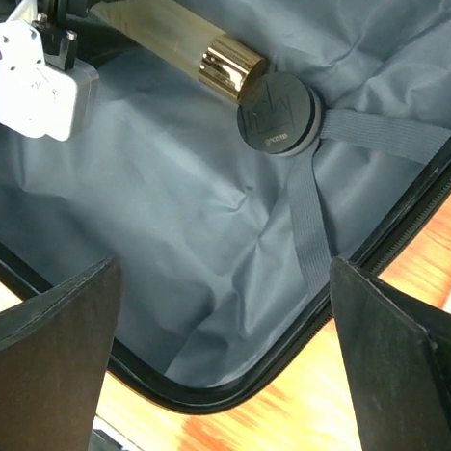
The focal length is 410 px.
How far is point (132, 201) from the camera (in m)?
0.380
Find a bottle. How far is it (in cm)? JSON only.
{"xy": [178, 37], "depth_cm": 32.5}
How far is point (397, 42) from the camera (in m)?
0.295
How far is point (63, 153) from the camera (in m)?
0.383
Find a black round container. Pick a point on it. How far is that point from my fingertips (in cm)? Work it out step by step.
Where the fingertips would meet: pixel (209, 267), depth ≈ 14.9 cm
Black round container: pixel (278, 114), depth ≈ 31.2 cm
Ahead = object depth − fingertip depth = 31.2 − 14.9 = 16.3 cm
Right of the fingertips ≈ 4.6 cm
Down from the fingertips ≈ -9.6 cm
Total distance = √(ahead² + right² + down²) = √(16.3² + 4.6² + (-9.6)²) = 19.5 cm
